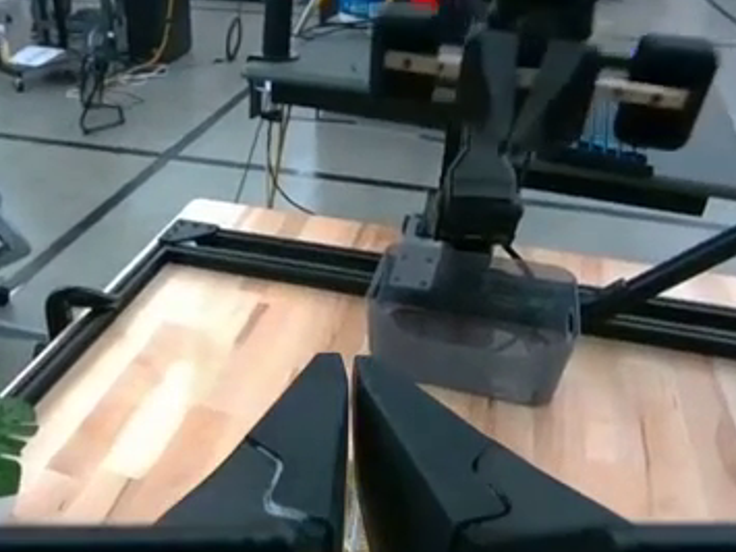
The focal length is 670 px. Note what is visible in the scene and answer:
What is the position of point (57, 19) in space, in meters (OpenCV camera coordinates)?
(-1.789, -1.477, 3.648)

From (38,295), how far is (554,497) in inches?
86.82

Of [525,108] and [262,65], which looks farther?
[262,65]

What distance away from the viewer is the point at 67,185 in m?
2.67

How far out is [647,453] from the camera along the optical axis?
2.002 feet

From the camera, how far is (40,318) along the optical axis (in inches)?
75.21

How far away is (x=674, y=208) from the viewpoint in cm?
96.8

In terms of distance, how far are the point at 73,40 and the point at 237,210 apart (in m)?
3.44

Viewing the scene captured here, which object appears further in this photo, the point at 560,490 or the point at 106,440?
the point at 106,440

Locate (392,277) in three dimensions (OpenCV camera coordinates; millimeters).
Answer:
(23, 1, 688)

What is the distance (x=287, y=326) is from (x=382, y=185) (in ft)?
6.96

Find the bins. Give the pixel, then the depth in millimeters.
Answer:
(473,320), 658 millimeters

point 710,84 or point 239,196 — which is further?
point 239,196

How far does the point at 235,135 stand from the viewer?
3.20m

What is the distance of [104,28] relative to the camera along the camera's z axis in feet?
11.74

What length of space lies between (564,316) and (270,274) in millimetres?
334

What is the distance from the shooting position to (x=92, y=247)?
7.424 ft

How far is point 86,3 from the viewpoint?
3789mm
